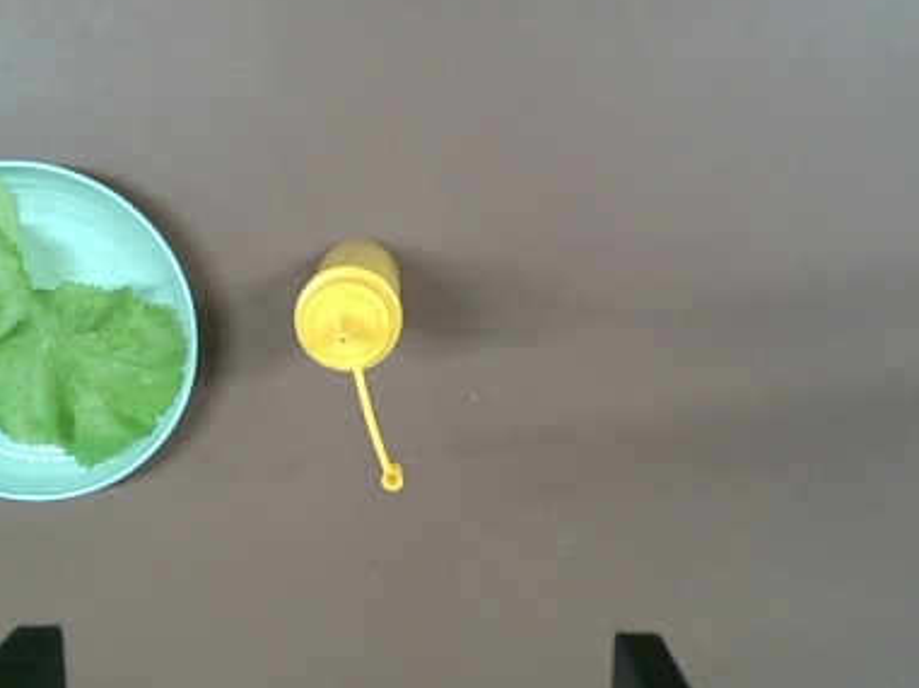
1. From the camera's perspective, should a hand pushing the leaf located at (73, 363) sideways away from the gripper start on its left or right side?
Right.
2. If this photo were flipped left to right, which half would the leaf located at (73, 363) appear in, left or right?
Right.
